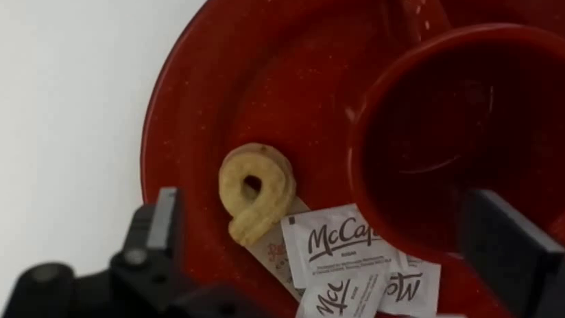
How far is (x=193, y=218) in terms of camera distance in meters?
0.269

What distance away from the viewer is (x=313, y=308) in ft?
0.928

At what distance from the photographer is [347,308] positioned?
28.3 cm

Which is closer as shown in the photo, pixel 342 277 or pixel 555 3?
pixel 555 3

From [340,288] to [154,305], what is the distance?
197 mm

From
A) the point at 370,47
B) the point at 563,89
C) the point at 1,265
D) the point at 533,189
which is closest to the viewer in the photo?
the point at 563,89

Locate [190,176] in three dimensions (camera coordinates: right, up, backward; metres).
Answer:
(-0.049, -0.009, -0.264)

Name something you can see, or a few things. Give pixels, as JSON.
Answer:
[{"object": "ring-shaped snack", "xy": [256, 194]}]

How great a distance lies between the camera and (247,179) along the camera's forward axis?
0.886ft

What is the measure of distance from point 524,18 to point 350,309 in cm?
16.7

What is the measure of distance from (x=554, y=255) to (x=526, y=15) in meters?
0.149

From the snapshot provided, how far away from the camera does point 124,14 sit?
25.5cm

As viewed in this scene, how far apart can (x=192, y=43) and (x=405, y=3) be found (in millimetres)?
97

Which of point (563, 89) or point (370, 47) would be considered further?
point (370, 47)

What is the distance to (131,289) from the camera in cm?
10.5

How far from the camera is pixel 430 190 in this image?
0.260m

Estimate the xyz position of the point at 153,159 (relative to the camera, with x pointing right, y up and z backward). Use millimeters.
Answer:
(-67, 0, -255)

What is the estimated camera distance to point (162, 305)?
97mm
